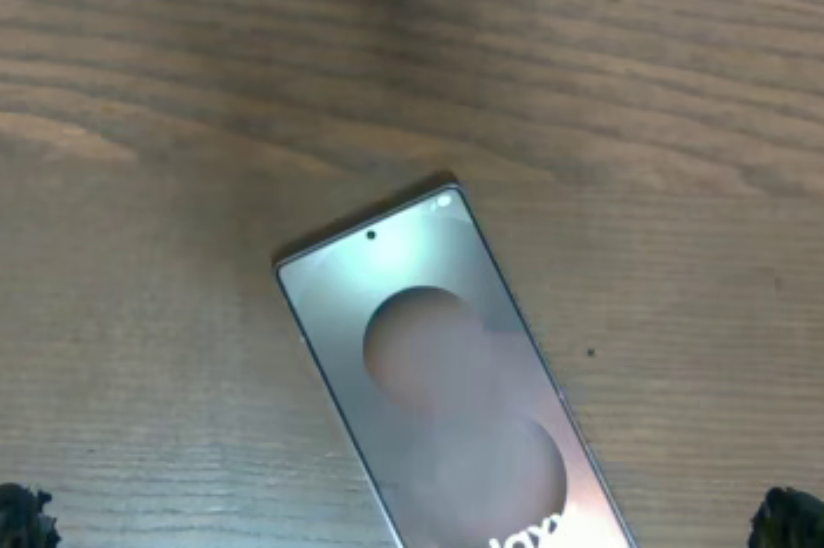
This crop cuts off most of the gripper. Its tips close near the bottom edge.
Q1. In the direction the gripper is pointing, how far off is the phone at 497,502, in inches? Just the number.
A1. 5.4

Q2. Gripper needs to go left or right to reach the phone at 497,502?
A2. right

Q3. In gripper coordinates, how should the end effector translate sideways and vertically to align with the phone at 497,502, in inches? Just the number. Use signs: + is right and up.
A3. 1.3, -4.9

